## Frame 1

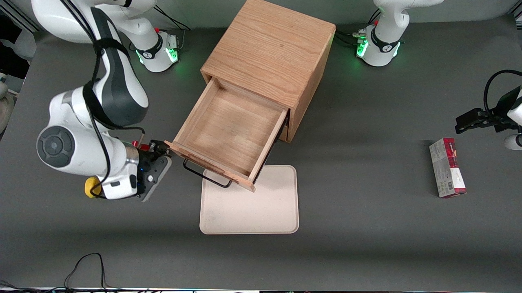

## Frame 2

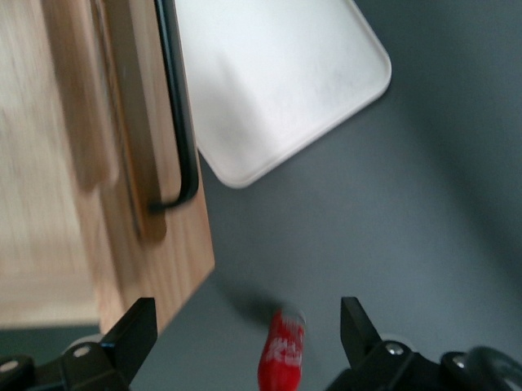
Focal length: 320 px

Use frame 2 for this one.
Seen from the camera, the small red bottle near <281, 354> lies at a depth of 15 in.
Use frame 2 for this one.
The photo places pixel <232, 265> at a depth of 19 in.
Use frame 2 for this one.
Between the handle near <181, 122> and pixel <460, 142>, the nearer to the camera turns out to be the handle near <181, 122>.
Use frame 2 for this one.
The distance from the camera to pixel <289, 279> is 18 in.
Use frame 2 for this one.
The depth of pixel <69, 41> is 6 in.
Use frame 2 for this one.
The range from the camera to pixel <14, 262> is 9 in.
